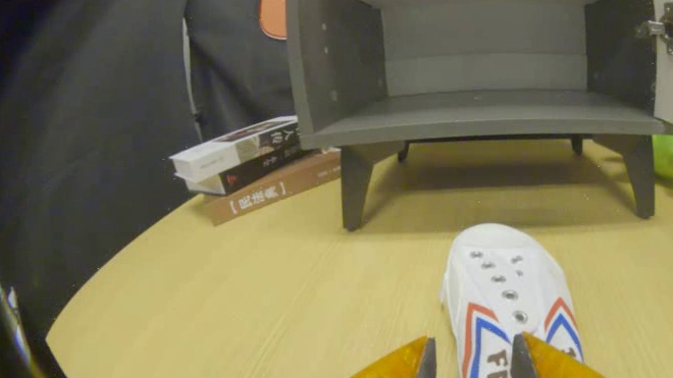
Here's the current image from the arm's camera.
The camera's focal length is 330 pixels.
Q1. Tell me how far into the scene the white shoe at (509, 300) sits, measured from the camera. I need it in inches. Reply in plain English.
A1. That's 6.3 inches.

Q2. Straight-line distance, the wooden table at (213, 320) to the spot at pixel (536, 223)? I need it in inches. Reply in plain English.
A2. Straight line: 14.0 inches.

Q3. I want the one farther from the camera, the spot at pixel (334, 365) or the wooden table at (213, 320). Reply in plain English.
A3. That's the wooden table at (213, 320).

Q4. What is the true 3D distance from the spot at pixel (620, 226) to the white shoe at (509, 300)? I need it in inches. Reply in plain English.
A4. roughly 8.9 inches

Q5. Say the depth of the spot at pixel (572, 60). I need it in inches. Reply in plain English.
A5. 15.9 inches from the camera.

Q6. How far is the spot at pixel (400, 17) from me, looking through this camera? I need it in inches. Reply in plain English.
A6. It's roughly 19.2 inches from the lens.

Q7. Tell me how far it is between the spot at pixel (626, 5) and the spot at pixel (400, 17). I need it in inches. Reply in plain English.
A7. Looks like 14.2 inches.

